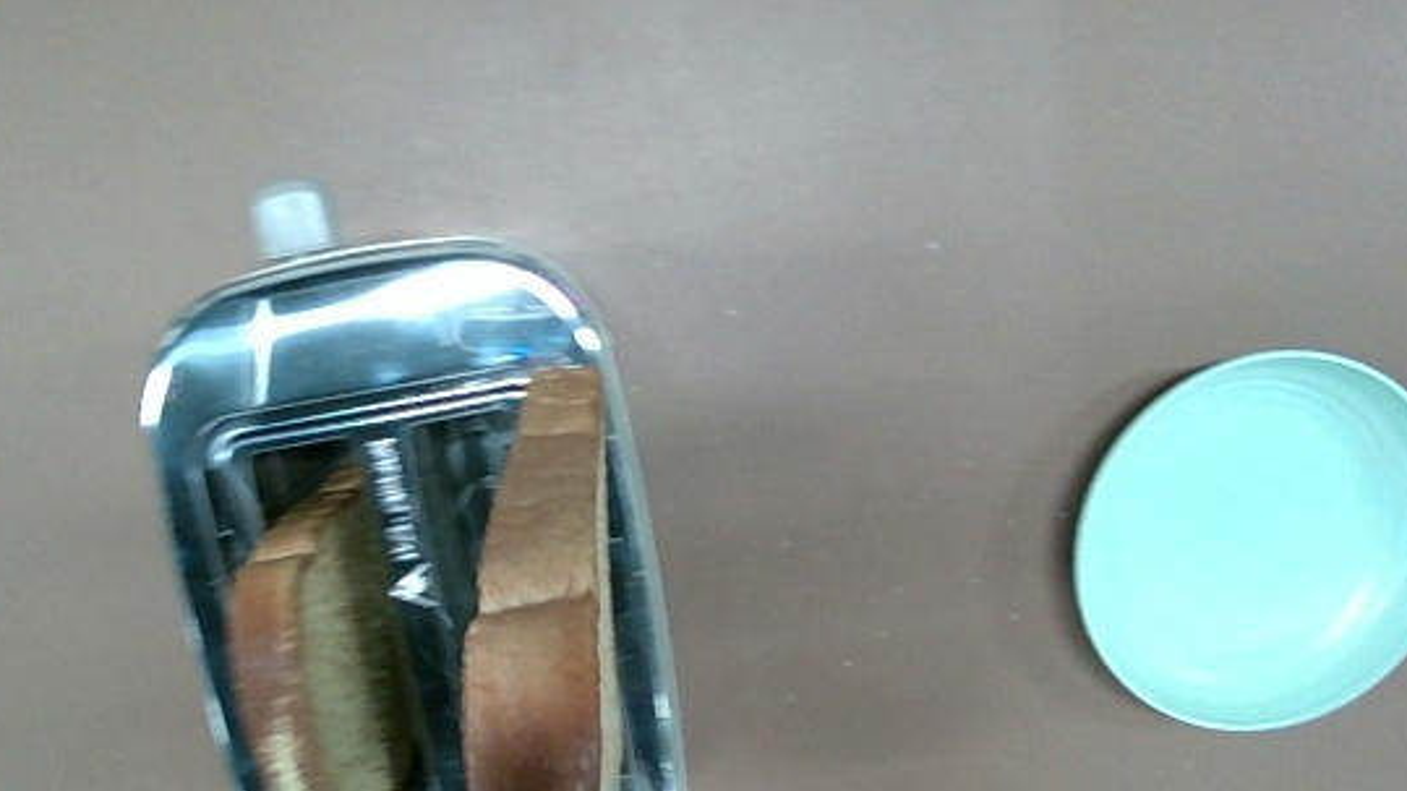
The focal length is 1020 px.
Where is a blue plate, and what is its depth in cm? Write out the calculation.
Pixel: (1254, 510)
Edges: (1250, 356), (1250, 729)
Apparent size = 729 − 356 = 373 px
Real size ≈ 19.8 cm
Depth = focal length × real size ÷ apparent size = 1020 × 19.8 ÷ 373 = 54.1 cm
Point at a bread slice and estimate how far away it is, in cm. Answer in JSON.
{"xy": [319, 664], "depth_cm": 30.2}
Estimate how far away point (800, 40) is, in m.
0.48
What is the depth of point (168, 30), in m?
0.47
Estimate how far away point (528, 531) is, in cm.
15.7
